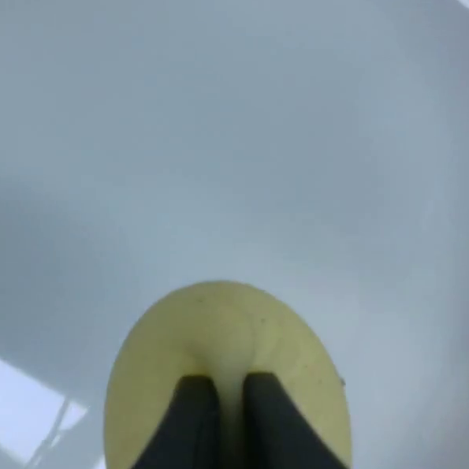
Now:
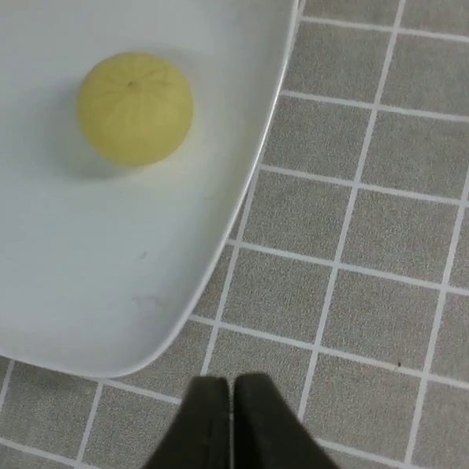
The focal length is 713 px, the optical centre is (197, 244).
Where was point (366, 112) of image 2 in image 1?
out of view
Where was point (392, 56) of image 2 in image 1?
out of view
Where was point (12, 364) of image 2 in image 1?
out of view
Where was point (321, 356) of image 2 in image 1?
out of view
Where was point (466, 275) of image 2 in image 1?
out of view
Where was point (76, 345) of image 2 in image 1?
out of view
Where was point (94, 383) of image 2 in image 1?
out of view
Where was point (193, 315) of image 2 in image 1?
out of view
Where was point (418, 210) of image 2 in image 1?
out of view
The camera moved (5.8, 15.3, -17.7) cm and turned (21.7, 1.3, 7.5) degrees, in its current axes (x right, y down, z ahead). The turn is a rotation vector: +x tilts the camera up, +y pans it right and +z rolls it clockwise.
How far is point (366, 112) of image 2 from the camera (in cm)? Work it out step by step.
Match in image 1: out of view, so can't triangulate
Estimated depth ~ 35.1 cm
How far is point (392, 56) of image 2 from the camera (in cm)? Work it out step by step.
Match in image 1: out of view, so can't triangulate
Estimated depth ~ 35.4 cm
